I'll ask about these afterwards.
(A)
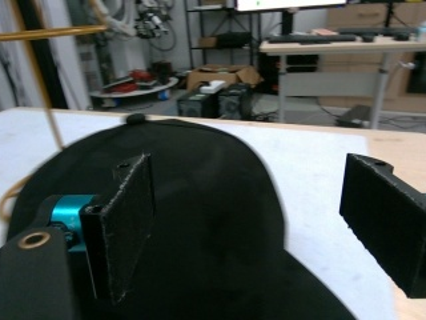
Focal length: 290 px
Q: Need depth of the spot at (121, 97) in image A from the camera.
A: 296cm
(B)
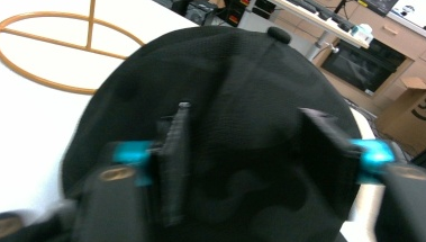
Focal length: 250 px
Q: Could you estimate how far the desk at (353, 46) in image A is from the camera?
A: 131cm
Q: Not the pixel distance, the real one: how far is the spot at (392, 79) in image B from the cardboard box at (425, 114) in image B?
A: 50cm
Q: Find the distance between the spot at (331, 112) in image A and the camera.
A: 236cm
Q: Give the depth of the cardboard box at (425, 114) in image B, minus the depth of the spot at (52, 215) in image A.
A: 190cm
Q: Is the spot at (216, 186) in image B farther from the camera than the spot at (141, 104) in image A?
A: No
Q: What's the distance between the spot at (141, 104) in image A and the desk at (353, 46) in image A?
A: 210cm
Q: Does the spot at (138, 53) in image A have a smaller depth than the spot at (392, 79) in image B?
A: No
